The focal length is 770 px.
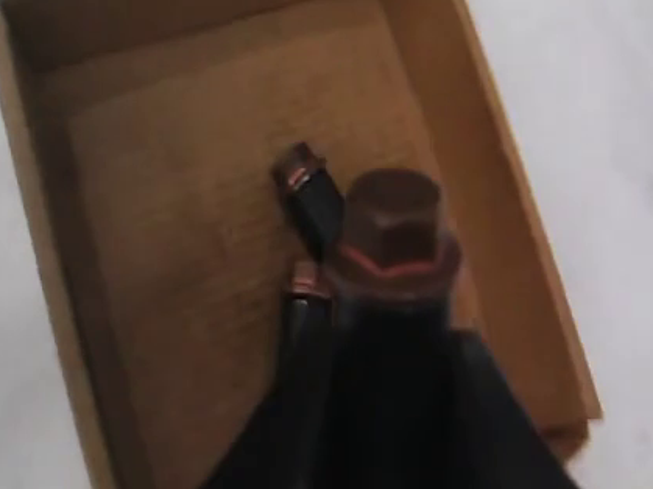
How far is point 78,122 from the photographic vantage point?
0.772 ft

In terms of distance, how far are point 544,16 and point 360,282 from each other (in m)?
0.24

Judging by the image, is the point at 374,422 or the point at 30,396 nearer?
the point at 374,422

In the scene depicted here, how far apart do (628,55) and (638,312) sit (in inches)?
4.08

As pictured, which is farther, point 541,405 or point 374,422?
point 541,405

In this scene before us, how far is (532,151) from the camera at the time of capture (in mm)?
278

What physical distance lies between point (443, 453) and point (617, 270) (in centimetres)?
20.1

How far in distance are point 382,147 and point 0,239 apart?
12.1 centimetres

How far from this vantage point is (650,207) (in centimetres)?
29.1

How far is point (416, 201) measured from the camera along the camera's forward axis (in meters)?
0.09

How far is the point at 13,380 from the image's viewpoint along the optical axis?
0.22 metres

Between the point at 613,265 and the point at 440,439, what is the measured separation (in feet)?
0.66

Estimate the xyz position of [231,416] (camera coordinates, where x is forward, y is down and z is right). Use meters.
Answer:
(0.238, 0.050, -0.028)

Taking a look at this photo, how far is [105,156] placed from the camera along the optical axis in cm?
23.6

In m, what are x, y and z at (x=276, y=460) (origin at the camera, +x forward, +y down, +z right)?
(0.088, 0.023, -0.005)

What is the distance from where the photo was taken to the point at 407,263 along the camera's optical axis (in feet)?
0.29

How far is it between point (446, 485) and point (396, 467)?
0.01 m

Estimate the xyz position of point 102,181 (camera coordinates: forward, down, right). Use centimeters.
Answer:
(23.5, -1.9, -6.7)

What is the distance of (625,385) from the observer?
0.911ft

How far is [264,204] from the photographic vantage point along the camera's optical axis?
9.82 inches

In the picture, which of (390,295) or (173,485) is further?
(173,485)
